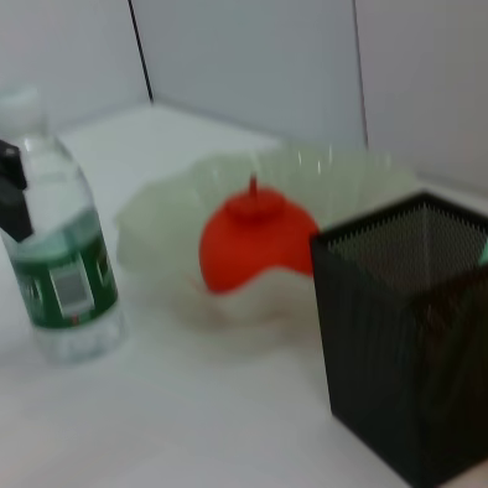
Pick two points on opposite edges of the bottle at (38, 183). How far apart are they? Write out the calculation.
Real span ≈ 17.8 cm
Endpoints: (11, 89), (88, 358)
Span in the image = √((88 - 11)² + (358 - 89)²) = 280 px
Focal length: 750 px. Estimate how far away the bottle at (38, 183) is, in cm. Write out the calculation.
Depth = focal length · real span / span in the image = 750 · 17.8 / 280 = 47.7 cm
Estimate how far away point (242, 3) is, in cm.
76.7
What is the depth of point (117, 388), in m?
0.455
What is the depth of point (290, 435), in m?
0.394
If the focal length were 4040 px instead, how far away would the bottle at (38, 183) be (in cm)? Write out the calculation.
Depth = focal length · real span / span in the image = 4040 · 17.8 / 280 = 256.8 cm
